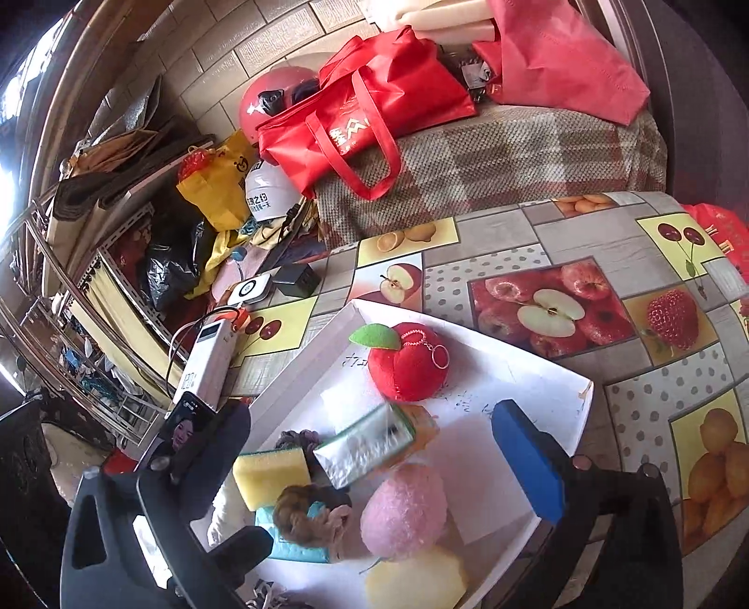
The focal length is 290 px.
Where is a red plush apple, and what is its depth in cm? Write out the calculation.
Pixel: (409, 360)
Edges: (388, 327), (428, 397)
Size in pixels = sqrt((428 - 388)**2 + (397 - 327)**2) = 81 px
Physical size ~ 6.6 cm
Depth = focal length * physical size / size in pixels = 290 * 6.6 / 81 = 23.6 cm
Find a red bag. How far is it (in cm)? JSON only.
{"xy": [386, 85], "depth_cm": 34.6}
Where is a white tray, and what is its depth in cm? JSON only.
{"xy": [490, 371], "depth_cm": 22.1}
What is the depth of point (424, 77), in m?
0.345
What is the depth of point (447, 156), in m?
0.432
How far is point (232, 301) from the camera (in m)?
0.491
